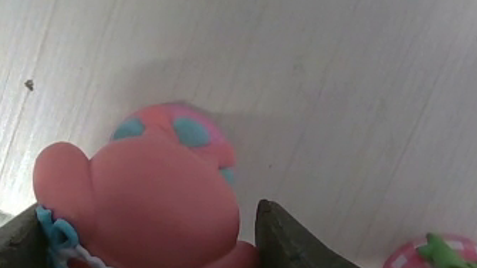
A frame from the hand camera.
Input: How far to the side of the end effector does the green bow lie?
Options: right 8.2 centimetres | left 8.2 centimetres
Output: right 8.2 centimetres
Input: How far to the side of the end effector does the pink toy at column 141, row 218 lie?
Output: left 0.2 centimetres
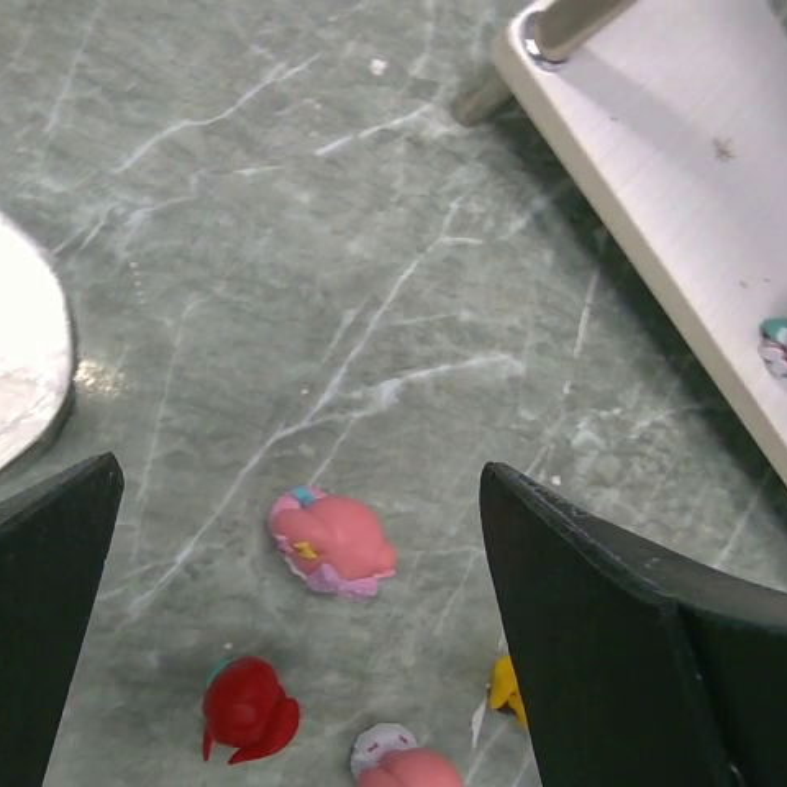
Input: How far to the side of the end effector does the silver post lie?
Options: left 11.5 centimetres | right 11.5 centimetres
Output: right 11.5 centimetres
Input: How far to the side of the end effector does the pink toy at column 330, row 536 lie?
Output: right 0.9 centimetres
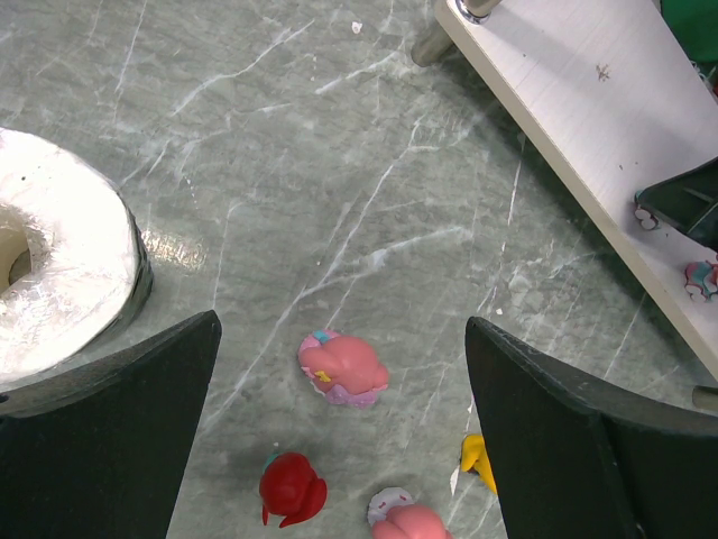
Input: How far to the side of the end effector does the yellow toy at column 475, row 457 lie?
Options: right 9.5 centimetres | left 9.5 centimetres
Output: right 9.5 centimetres
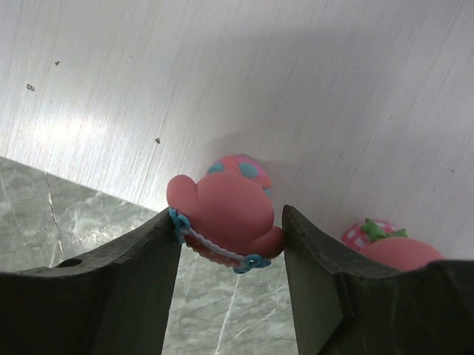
Input: How far to the side of the end effector does the pink toy at column 221, row 214 lie?
Output: left 0.3 centimetres
